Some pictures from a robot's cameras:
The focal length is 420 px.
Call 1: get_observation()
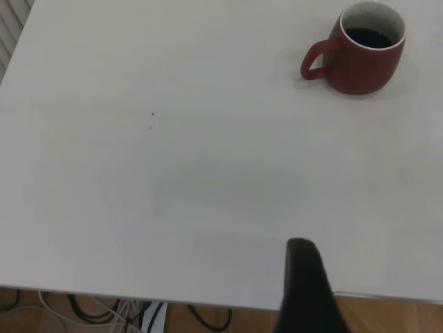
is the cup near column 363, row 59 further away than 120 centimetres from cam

no

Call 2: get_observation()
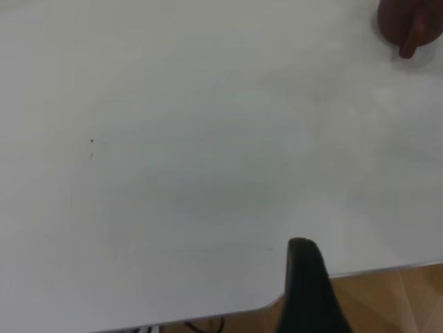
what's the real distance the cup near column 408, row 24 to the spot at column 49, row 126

48.5 centimetres

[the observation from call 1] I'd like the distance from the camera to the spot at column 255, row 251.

48.9 centimetres

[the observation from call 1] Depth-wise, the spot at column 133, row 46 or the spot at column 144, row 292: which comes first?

the spot at column 144, row 292

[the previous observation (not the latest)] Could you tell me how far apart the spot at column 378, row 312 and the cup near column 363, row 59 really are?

123.5 centimetres

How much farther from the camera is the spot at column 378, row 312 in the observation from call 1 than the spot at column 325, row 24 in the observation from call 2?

88.3 centimetres

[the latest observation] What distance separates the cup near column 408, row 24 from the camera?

54.3 centimetres

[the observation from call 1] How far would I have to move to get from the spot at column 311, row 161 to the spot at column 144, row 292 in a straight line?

25.4 centimetres

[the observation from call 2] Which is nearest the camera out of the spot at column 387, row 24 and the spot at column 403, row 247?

the spot at column 403, row 247

